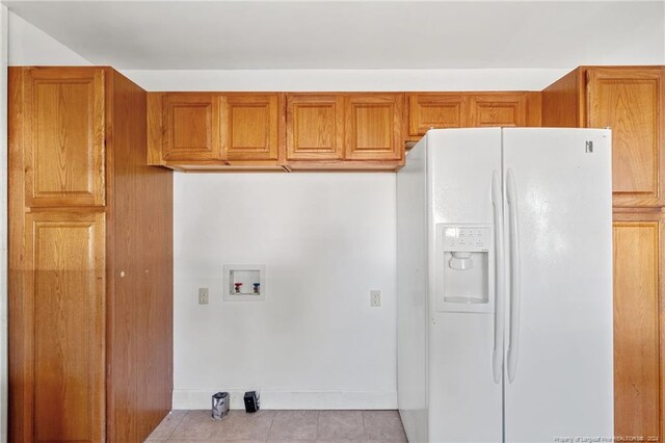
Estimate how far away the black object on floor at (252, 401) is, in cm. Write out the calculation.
Endpoints: (251, 390), (251, 413)
Real size ≈ 15.2 cm
Size in the image = 413 − 390 = 23 px
Focal length ≈ 380 px
Distance from the camera = focal length × real size ÷ size in the image = 380 × 15.2 ÷ 23 = 251.1 cm
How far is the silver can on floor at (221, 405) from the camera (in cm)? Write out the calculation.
Endpoints: (220, 391), (220, 419)
Real size ≈ 18.3 cm
Size in the image = 419 − 391 = 28 px
Distance from the camera = focal length × real size ÷ size in the image = 380 × 18.3 ÷ 28 = 248.4 cm
